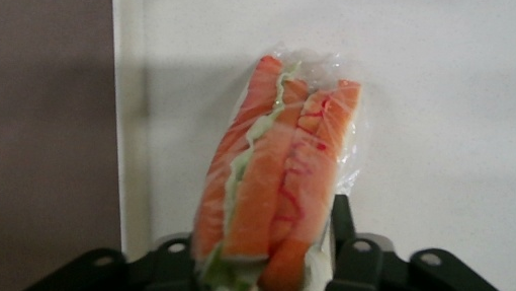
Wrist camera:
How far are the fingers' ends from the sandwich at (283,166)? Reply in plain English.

My estimate: 0.039 m.

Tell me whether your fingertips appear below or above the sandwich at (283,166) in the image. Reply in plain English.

The fingertips appear below the sandwich at (283,166) in the image.

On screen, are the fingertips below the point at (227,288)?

No.

